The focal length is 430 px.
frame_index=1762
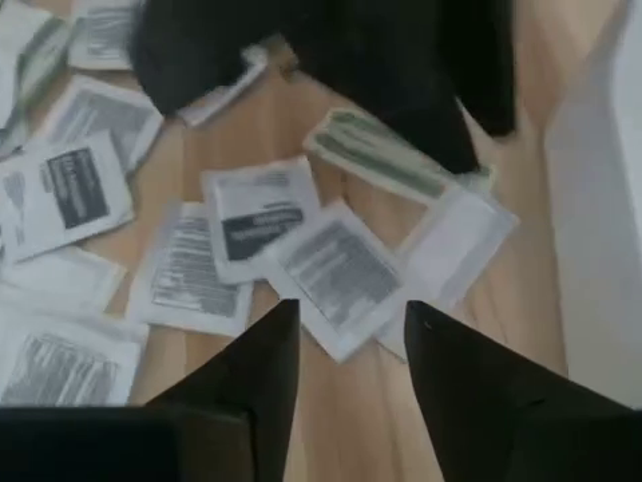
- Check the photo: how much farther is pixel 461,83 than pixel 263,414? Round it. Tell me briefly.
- Looks like 4 inches.
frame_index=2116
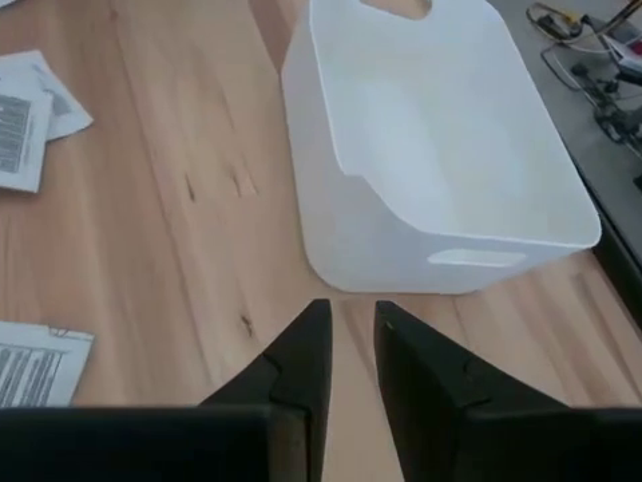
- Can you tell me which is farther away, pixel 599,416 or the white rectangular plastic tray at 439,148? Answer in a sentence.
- The white rectangular plastic tray at 439,148 is the farther one.
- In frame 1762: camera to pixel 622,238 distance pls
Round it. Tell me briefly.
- 5 inches or so.
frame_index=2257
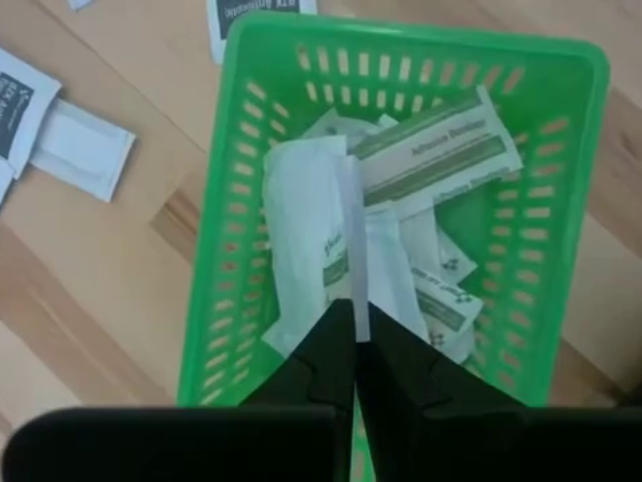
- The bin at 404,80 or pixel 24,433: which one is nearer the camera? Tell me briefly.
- Pixel 24,433, by the look of it.
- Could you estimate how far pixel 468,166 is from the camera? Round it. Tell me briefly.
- Maybe 6 inches.
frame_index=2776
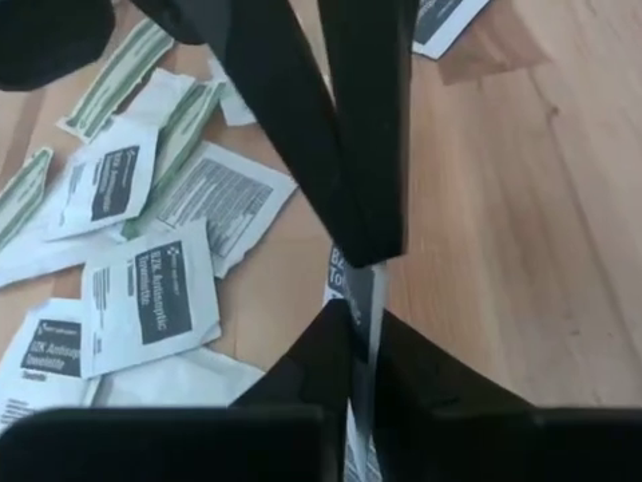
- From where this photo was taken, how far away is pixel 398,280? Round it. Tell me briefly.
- 6 inches or so.
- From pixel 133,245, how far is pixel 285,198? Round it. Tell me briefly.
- Roughly 3 inches in a straight line.
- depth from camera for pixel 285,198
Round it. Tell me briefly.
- Around 7 inches.
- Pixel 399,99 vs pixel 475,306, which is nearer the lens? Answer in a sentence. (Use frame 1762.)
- Pixel 399,99 sits closer.
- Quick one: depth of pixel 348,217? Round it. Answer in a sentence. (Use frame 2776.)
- Pixel 348,217 sits about 3 inches away.
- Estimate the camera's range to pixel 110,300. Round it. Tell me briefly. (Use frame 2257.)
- Looks like 8 inches.
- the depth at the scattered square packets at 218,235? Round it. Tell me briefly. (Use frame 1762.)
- Estimated at 7 inches.
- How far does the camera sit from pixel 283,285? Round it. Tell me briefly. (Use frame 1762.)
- Depth: 7 inches.
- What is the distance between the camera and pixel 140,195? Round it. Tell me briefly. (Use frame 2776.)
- Maybe 7 inches.
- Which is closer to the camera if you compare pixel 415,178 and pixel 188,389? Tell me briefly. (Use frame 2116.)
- Looks like pixel 188,389.
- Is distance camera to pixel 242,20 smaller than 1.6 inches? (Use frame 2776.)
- no
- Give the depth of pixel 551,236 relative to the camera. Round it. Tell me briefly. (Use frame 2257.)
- 5 inches, roughly.
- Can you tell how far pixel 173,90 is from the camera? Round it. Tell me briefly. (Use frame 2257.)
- Estimated at 8 inches.
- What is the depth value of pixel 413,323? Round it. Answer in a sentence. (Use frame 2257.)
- Its depth is about 6 inches.
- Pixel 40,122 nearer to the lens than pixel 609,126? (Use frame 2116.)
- yes
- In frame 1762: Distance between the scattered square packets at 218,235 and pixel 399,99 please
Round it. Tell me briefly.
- Roughly 4 inches in a straight line.
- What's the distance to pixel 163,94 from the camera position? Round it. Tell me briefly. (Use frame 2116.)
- Roughly 10 inches.
